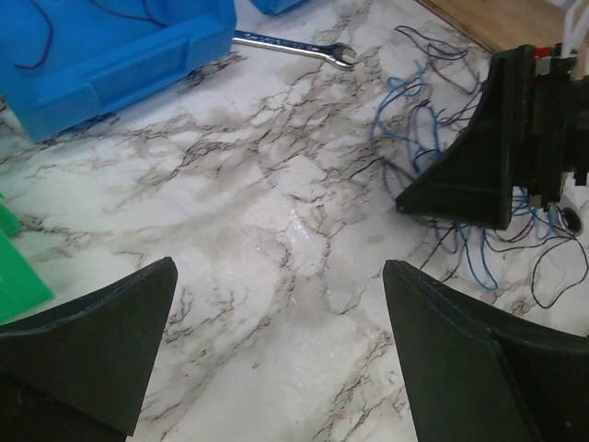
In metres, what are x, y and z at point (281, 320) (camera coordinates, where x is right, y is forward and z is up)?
(-0.011, 0.253, -0.067)

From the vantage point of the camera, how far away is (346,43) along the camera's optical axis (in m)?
0.36

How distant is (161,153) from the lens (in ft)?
0.86

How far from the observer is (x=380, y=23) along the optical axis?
1.277 ft

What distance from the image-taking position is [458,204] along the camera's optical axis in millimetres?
243

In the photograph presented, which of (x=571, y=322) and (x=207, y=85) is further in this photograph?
(x=571, y=322)

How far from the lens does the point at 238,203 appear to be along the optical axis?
0.886ft

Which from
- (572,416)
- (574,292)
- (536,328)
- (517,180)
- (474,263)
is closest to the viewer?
(572,416)

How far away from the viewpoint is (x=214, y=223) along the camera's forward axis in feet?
0.85

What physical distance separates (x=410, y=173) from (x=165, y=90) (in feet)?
0.73

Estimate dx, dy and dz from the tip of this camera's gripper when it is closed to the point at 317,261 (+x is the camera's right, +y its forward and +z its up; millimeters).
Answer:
(22, 127, -9)

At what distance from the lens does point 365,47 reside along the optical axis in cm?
37.0

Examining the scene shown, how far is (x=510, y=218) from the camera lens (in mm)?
219

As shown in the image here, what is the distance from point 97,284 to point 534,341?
230mm

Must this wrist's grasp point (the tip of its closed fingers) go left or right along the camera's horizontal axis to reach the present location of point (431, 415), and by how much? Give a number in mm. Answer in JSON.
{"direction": "right", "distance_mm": 44}

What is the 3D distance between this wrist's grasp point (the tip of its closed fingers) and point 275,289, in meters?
0.11

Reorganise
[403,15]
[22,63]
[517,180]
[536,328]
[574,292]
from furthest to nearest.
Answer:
1. [403,15]
2. [574,292]
3. [22,63]
4. [517,180]
5. [536,328]

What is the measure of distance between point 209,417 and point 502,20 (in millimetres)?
542

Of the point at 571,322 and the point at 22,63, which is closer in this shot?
the point at 22,63

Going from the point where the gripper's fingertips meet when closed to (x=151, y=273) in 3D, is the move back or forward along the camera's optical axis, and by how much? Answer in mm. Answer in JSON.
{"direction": "back", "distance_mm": 26}

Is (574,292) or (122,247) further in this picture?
(574,292)

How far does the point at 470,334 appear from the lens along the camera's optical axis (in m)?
0.08

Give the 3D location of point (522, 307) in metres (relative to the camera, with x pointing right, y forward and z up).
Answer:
(0.209, 0.331, -0.076)

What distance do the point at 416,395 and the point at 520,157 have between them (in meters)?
0.17

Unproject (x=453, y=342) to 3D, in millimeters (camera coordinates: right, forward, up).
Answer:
(38, 87, -28)

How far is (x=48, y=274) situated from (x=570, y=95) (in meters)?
0.32

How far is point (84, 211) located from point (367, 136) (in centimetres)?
23.8
